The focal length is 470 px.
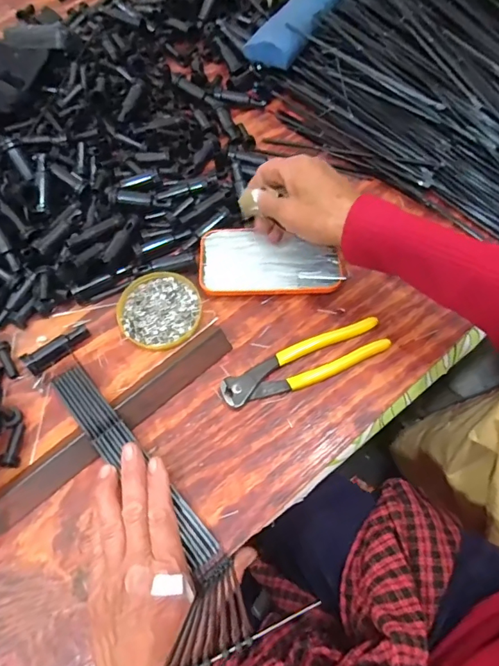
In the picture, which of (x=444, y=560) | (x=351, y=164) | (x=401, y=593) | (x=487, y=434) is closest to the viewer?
(x=401, y=593)

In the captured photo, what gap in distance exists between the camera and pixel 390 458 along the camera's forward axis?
3.660ft

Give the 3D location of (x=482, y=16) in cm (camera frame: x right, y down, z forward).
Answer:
(27.9, -38.0, 55.9)

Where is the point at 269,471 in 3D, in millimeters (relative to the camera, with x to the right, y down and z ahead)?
(17, 122, 410)

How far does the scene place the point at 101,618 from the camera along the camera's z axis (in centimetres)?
34.3

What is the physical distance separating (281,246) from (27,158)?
0.30 metres

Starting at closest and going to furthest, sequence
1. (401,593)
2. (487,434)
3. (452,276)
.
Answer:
(452,276) < (401,593) < (487,434)

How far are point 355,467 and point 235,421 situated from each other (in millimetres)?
818

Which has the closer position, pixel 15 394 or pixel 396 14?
pixel 15 394

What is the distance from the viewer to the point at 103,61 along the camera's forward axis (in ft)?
2.00

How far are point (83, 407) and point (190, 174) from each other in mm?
298

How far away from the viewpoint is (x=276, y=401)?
0.43 metres

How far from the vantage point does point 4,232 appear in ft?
1.58

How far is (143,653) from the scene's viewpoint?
32.5 cm

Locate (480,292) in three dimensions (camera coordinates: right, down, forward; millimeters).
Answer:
(178, -31, 360)

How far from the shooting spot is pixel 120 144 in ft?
1.91

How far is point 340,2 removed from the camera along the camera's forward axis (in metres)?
0.59

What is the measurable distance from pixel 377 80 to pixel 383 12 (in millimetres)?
92

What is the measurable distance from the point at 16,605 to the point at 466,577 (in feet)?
1.44

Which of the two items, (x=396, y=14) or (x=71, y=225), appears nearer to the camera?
(x=71, y=225)

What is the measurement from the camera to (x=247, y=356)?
0.46m

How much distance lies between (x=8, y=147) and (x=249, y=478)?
431 millimetres
